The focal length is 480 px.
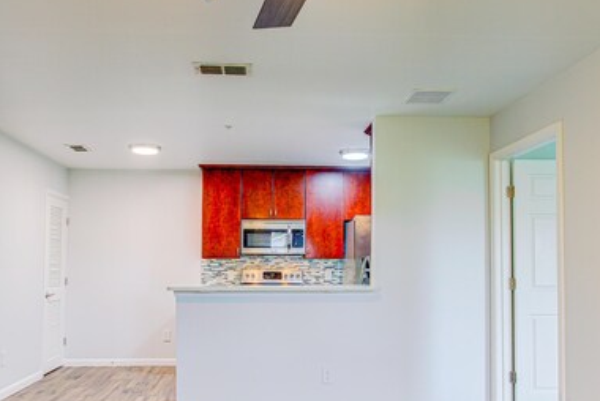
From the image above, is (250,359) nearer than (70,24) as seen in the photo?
No

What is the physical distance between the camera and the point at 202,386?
353cm

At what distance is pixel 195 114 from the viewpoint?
3796mm

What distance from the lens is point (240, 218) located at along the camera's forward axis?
18.1 feet

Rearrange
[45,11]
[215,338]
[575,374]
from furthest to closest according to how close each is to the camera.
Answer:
[215,338]
[575,374]
[45,11]

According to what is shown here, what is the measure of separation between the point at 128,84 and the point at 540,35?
244 cm

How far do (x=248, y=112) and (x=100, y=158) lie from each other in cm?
240

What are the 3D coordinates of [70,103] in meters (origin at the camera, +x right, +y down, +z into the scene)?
(-1.70, -0.71, 3.52)

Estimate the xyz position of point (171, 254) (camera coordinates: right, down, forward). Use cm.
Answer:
(-161, 69, 581)

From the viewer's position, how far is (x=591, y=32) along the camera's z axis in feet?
8.70

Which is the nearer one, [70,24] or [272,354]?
[70,24]

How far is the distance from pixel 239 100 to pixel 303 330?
1.81 m

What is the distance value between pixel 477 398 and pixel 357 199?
264 centimetres

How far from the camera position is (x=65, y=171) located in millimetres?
5728

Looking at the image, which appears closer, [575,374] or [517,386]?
[575,374]

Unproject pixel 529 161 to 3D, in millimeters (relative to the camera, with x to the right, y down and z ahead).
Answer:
(1823, -290, 3963)

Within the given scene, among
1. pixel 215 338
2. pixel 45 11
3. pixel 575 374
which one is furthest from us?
pixel 215 338

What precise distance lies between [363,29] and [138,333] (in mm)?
4614

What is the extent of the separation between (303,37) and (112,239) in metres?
4.17

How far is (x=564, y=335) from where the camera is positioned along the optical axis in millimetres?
2969

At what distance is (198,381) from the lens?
11.6 ft

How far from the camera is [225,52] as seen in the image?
2769 mm

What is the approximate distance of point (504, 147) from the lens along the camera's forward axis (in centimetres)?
377
